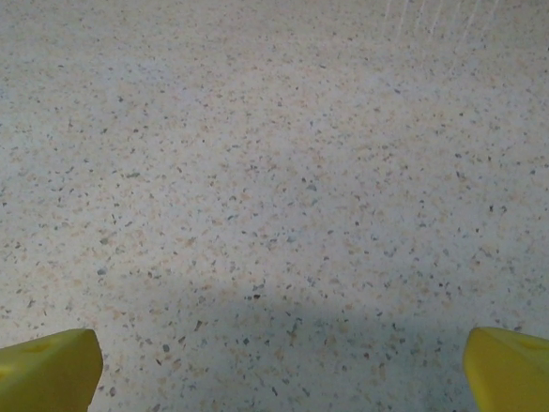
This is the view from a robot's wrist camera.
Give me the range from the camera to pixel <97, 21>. 32.2 centimetres or so.
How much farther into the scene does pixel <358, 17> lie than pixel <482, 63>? Roughly 4.5 centimetres.
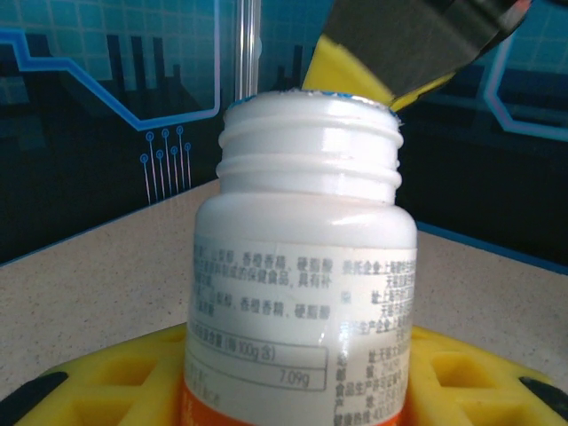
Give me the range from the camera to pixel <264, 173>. 5.6 centimetres or so.
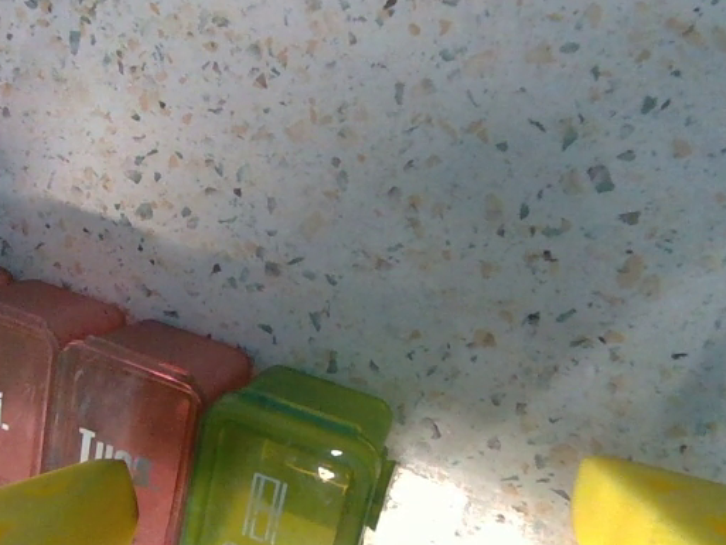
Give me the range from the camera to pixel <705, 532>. 6.6 centimetres or so.
